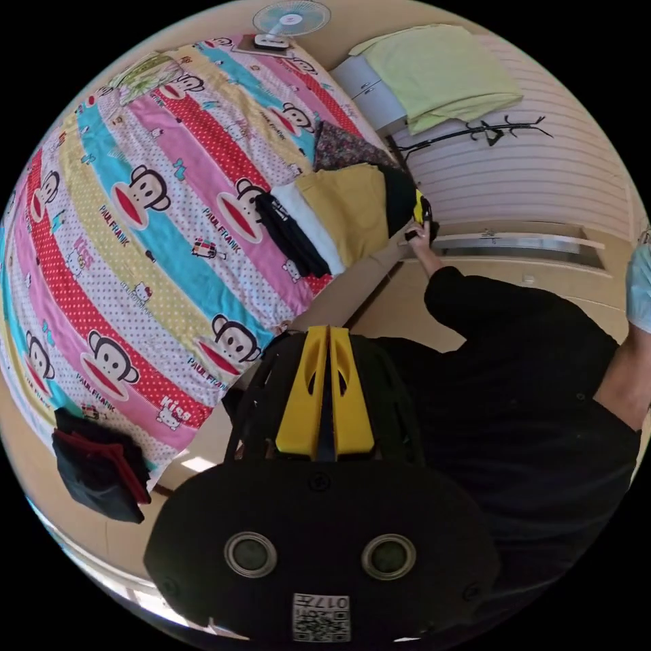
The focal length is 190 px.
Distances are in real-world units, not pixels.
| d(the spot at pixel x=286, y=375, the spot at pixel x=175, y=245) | 19 inches |
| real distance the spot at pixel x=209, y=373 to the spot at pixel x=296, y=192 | 19 inches |
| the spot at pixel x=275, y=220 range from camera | 17 inches |
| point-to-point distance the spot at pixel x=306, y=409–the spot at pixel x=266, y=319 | 17 inches |
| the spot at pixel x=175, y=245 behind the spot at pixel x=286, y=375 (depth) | 10 inches |
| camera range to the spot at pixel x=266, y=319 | 19 inches |
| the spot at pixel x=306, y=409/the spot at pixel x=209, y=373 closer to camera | the spot at pixel x=306, y=409 |
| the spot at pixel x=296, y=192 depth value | 15 inches |
